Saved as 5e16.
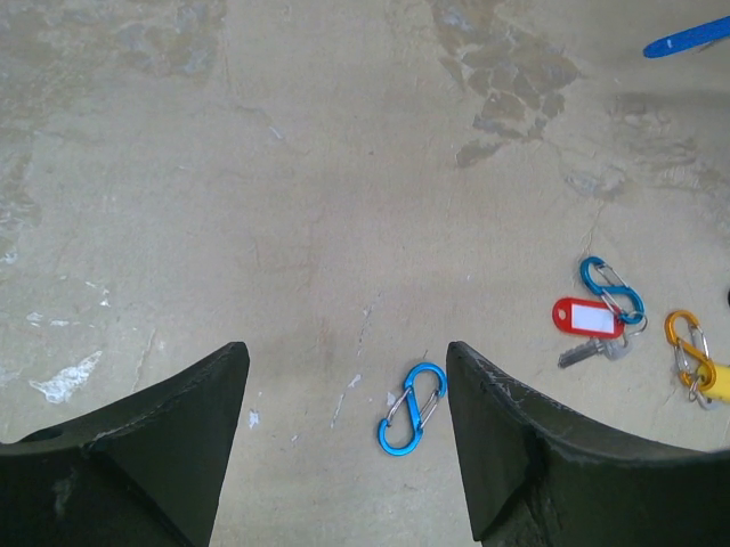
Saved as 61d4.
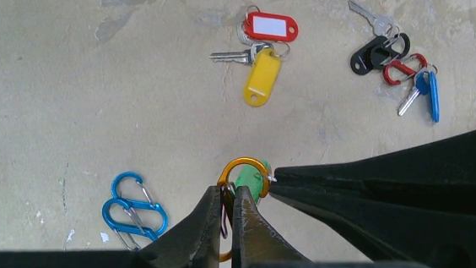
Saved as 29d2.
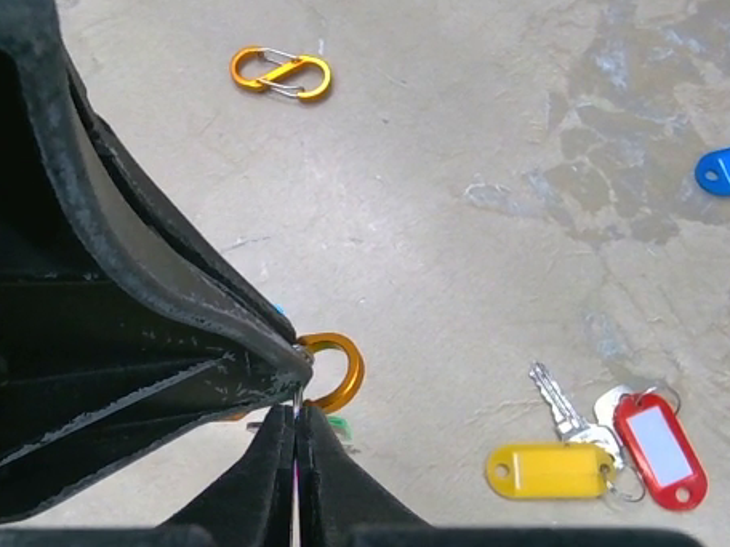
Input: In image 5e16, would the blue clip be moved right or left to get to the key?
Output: right
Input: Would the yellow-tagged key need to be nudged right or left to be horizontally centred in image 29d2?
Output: left
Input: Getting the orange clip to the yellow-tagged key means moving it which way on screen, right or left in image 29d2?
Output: right
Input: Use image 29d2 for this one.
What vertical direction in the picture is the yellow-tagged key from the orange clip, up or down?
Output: down
